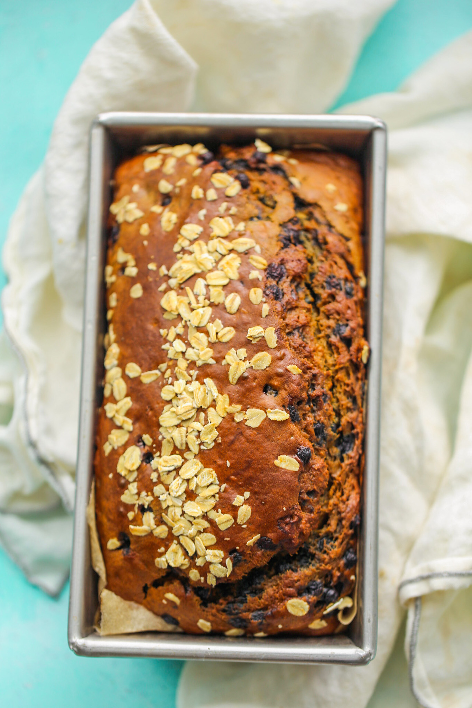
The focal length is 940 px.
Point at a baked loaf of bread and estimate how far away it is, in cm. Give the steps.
Pixel: (233, 387)
Opposite edges: (233, 146), (233, 635)
Size in the image = 635 − 146 = 489 px
Actual size ≈ 21.2 cm
Distance = focal length × actual size / size in the image = 940 × 21.2 / 489 = 40.8 cm
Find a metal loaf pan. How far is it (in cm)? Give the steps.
Pixel: (213, 134)
Opposite edges: (221, 656), (234, 117)
Size in the image = √((234 − 221)² + (656 − 117)²) = 539 px
Actual size ≈ 24.3 cm
Distance = focal length × actual size / size in the image = 940 × 24.3 / 539 = 42.4 cm
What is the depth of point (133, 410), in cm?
41.5
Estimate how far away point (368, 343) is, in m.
0.422
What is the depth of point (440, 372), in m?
0.481
